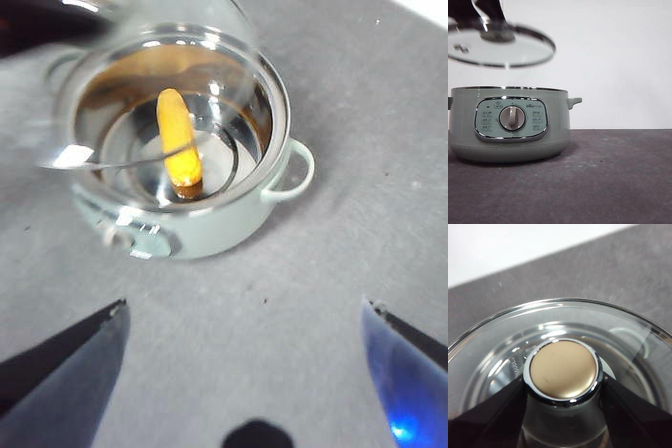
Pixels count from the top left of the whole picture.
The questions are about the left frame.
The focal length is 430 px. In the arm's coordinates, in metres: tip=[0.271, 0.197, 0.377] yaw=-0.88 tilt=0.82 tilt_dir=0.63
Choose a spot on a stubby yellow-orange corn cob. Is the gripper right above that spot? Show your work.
Stubby yellow-orange corn cob: at (178, 141)
Going straight down, the gripper lands at: (226, 397)
Offset right in the image ≈ -0.062 m
Offset up in the image ≈ 0.245 m
Image right, in the arm's axes = (cos(yaw), sin(yaw)) = (cos(-0.88), sin(-0.88)) = (0.637, -0.771)
Image up, in the arm's axes = (-sin(yaw), cos(yaw)) = (0.771, 0.637)
Move = offset right × image right + offset up × image up = -0.062 × (0.637, -0.771) + 0.245 × (0.771, 0.637) = (0.149, 0.204) m
Goal = tip + move = (0.271, 0.197) + (0.149, 0.204) = (0.420, 0.401) m
Length of the move = √(0.149² + 0.204²) = 0.253 m
Lined up (within 0.02 m)? 0.253 ≥ 0.02, so no
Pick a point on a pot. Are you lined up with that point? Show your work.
Pot: at (224, 226)
Going straight down, the gripper lands at: (226, 397)
Offset right in the image ≈ -0.010 m
Offset up in the image ≈ 0.154 m
Image right, in the arm's axes = (cos(yaw), sin(yaw)) = (cos(-0.88), sin(-0.88)) = (0.637, -0.771)
Image up, in the arm's axes = (-sin(yaw), cos(yaw)) = (0.771, 0.637)
Move = offset right × image right + offset up × image up = -0.010 × (0.637, -0.771) + 0.154 × (0.771, 0.637) = (0.112, 0.106) m
Goal = tip + move = (0.271, 0.197) + (0.112, 0.106) = (0.383, 0.303) m
Length of the move = √(0.112² + 0.106²) = 0.154 m
Lined up (within 0.02 m)? 0.154 ≥ 0.02, so no
